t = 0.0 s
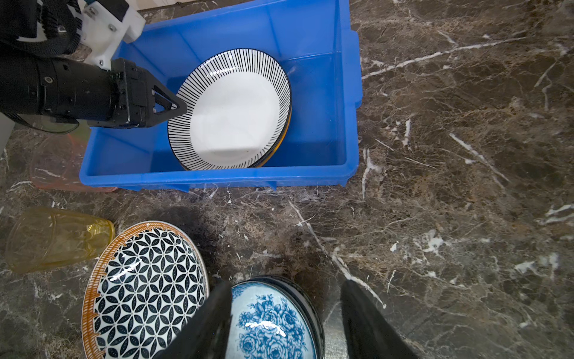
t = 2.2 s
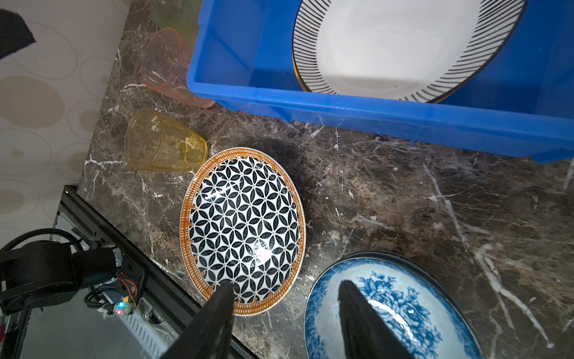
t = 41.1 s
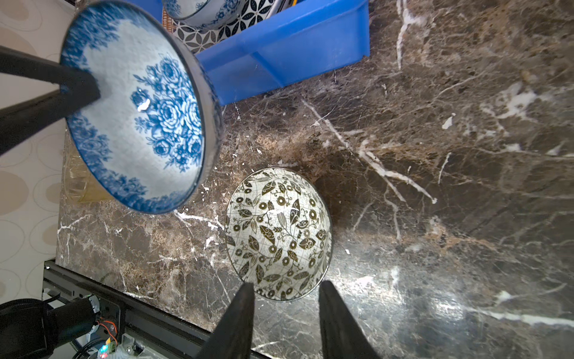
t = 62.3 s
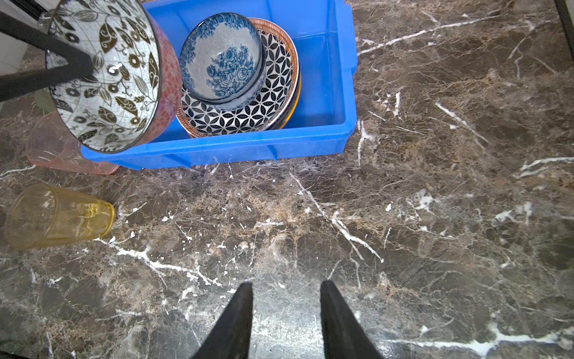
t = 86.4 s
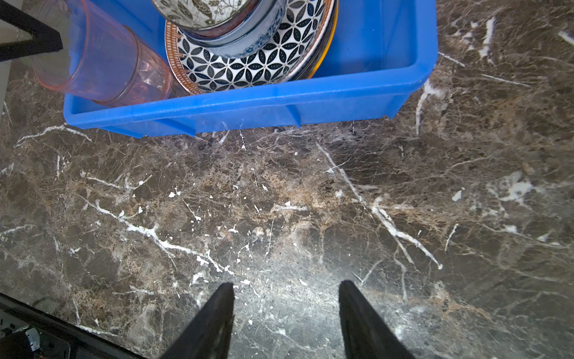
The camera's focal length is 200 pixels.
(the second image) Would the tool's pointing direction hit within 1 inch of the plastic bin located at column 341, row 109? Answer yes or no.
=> No
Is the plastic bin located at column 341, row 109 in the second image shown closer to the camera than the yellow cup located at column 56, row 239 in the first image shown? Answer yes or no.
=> Yes
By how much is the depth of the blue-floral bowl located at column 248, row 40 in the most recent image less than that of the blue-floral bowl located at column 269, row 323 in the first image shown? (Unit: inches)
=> 1.7 inches
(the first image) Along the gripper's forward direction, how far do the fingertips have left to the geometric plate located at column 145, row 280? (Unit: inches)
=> About 6.1 inches
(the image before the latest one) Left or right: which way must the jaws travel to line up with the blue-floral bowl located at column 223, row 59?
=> Left
